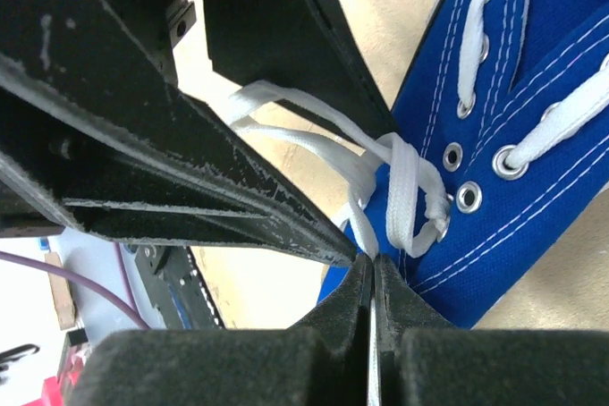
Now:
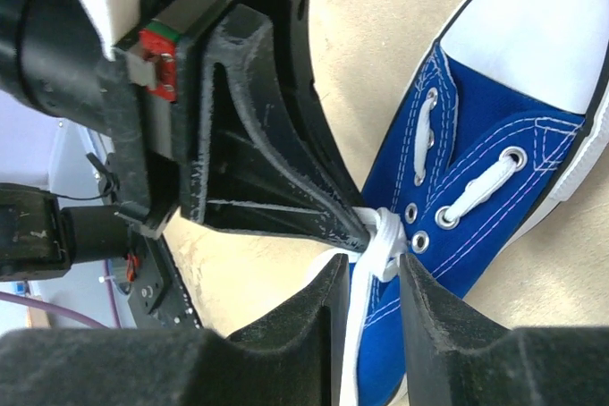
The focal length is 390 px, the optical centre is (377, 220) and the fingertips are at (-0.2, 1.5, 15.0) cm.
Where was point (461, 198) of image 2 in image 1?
[535, 133]
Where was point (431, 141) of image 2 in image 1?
[485, 51]
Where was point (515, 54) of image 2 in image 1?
out of view
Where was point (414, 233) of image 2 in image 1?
[460, 186]
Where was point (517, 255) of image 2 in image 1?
[592, 216]
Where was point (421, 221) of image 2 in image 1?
[470, 168]
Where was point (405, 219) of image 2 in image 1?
[443, 166]
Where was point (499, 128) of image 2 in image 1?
[606, 15]
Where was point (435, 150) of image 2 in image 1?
[490, 64]
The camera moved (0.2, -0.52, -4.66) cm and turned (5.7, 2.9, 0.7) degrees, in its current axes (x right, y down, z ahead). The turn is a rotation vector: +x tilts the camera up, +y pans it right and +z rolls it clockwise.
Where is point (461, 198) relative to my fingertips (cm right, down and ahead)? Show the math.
Match in image 1: (535, 133)
Lens distortion: small
Corrected for the turn = (535, 133) rotated by (-5.7, -2.9, -0.7) degrees = (509, 172)
Parallax in x = 509 - 461 = 48 px
Pixels from centre = 509 - 377 = 132 px
Depth = (focal length * move right - pixels from centre * move ahead) / parallax = (390 * 0.2 - 132 * (-4.66)) / 48 = (78 - (-615.12)) / 48 = 693.12 / 48 = 14.4 cm
Right of the camera = (x - centre x) * depth / focal length = (461 - 377) * 14.4 / 390 = 3.1 cm
Down from the camera = (y - centre y) * depth / focal length = (198 - 220) * 14.4 / 390 = -0.8 cm
Offset = (right, down, depth) - fingertips = (3.1, -0.8, 14.4) - (-0.2, 1.5, 15.0) = (3.3, -2.3, -0.6) cm
Between the fingers? no
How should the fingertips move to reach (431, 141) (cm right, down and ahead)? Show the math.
Match in image 1: (485, 51)
Lens distortion: small
Corrected for the turn = (485, 51) rotated by (-5.7, -2.9, -0.7) degrees = (459, 96)
Parallax in y = 96 - 141 = -45 px
Pixels from centre = 96 - 220 = -124 px
Depth = (focal length * move down - pixels from centre * move ahead) / parallax = (390 * (-0.52) - (-124) * (-4.66)) / (-45) = (-202.8 - 577.84) / (-45) = -780.64 / (-45) = 17.3 cm
Right of the camera = (x - centre x) * depth / focal length = (431 - 377) * 17.3 / 390 = 2.4 cm
Down from the camera = (y - centre y) * depth / focal length = (141 - 220) * 17.3 / 390 = -3.5 cm
Offset = (right, down, depth) - fingertips = (2.4, -3.5, 17.3) - (-0.2, 1.5, 15.0) = (2.6, -5.0, 2.3) cm
Between the fingers? no
